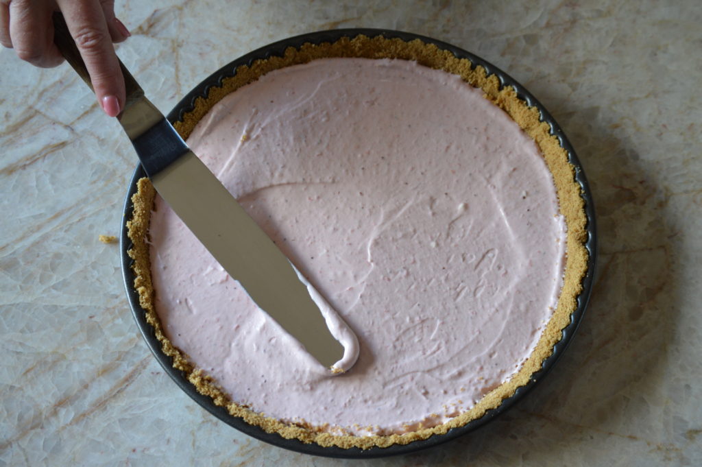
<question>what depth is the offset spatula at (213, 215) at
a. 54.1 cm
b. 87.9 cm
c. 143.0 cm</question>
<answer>a.</answer>
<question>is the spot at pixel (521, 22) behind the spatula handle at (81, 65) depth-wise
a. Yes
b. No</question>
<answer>a.</answer>
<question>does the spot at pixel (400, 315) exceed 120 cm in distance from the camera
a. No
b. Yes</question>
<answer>a.</answer>
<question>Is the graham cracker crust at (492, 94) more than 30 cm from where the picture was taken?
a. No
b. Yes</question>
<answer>b.</answer>
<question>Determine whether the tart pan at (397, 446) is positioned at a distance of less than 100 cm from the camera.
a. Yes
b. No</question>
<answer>a.</answer>
